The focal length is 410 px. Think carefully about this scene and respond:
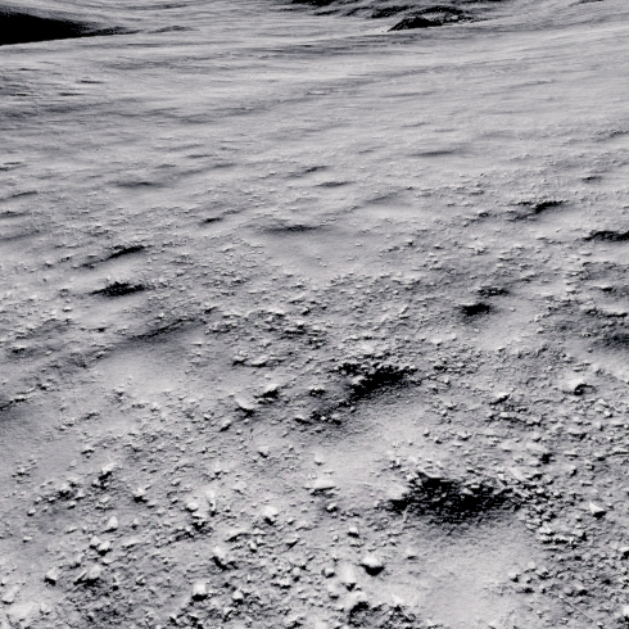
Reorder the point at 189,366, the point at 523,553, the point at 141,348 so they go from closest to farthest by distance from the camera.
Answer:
1. the point at 523,553
2. the point at 189,366
3. the point at 141,348

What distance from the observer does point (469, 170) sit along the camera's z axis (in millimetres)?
7243

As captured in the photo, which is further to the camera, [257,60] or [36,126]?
[257,60]

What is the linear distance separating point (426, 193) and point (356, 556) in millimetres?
5532

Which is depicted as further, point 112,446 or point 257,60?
point 257,60

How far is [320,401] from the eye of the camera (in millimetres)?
3277

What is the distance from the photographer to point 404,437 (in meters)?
2.95

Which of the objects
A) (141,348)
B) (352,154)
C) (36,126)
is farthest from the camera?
(36,126)

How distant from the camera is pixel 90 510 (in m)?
2.67

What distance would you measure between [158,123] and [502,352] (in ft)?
42.0

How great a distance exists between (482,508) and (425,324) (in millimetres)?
1774

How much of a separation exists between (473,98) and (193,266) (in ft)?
38.1

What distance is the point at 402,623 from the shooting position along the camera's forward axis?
2094 millimetres

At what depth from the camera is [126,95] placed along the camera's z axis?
661 inches

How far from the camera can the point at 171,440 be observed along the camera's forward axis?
120 inches

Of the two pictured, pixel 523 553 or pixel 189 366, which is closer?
pixel 523 553

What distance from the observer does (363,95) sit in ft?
49.1

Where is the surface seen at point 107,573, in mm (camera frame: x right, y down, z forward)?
(-1203, 1494, 2366)

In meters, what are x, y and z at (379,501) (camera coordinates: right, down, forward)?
(0.40, 1.15, 2.60)

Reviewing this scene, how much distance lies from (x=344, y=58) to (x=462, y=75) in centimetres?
1274

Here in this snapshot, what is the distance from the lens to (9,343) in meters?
4.13

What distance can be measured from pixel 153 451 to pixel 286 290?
2.21 metres

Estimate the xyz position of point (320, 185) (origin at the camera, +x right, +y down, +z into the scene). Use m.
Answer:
(0.09, -2.30, 7.25)
